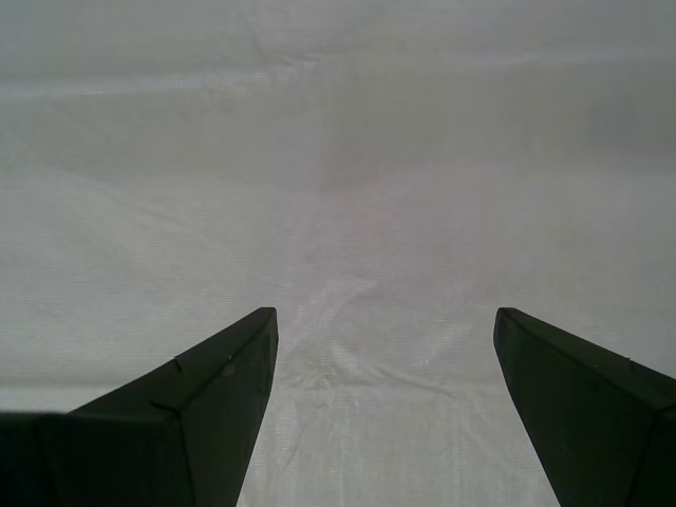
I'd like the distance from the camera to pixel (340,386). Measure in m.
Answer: 0.202 metres
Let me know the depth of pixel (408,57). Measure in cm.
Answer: 20.8 centimetres
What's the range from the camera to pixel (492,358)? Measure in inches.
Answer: 7.7 inches
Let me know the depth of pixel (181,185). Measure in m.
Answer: 0.216 metres
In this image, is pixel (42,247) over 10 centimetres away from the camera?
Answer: yes
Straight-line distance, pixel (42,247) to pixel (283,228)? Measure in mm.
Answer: 134 millimetres
